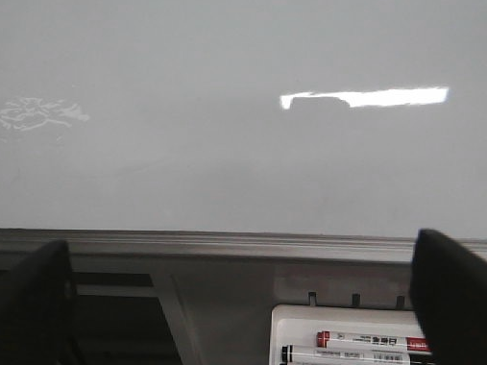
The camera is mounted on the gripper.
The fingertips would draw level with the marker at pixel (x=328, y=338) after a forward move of 25 cm.
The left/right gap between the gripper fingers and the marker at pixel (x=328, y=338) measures 8 cm right.
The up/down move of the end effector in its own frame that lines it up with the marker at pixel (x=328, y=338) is 25 cm down.
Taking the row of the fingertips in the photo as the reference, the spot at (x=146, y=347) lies below it.
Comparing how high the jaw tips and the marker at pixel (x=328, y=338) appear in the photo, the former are higher.
